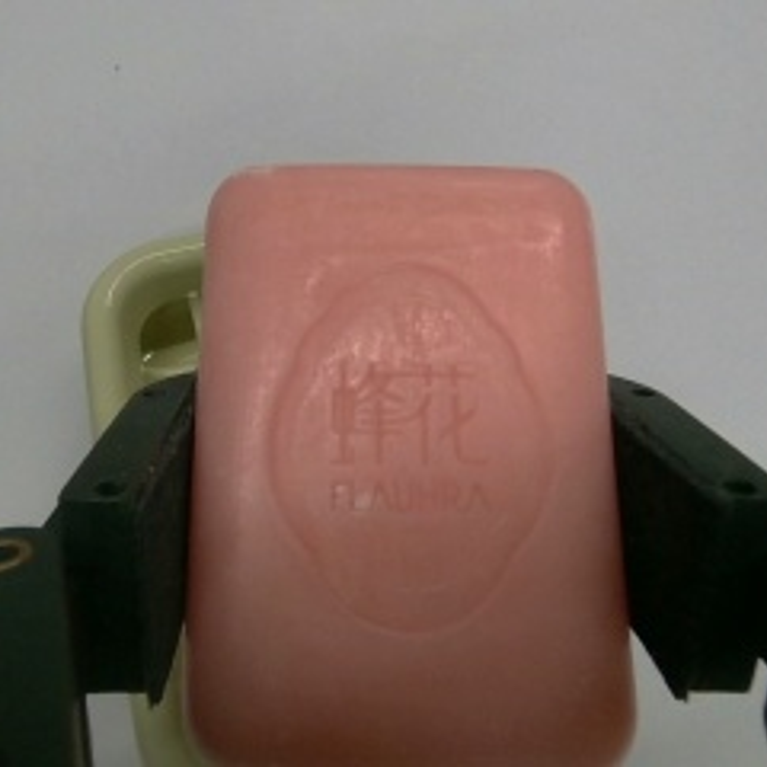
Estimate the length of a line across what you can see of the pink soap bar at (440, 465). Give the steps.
Real size ≈ 4.5 cm
Edge pixels: (197, 463), (613, 467)
Apparent size = √((613 − 197)² + (467 − 463)²) = 416 px
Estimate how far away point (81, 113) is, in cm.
21.4
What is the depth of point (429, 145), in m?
0.21
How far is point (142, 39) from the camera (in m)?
0.22
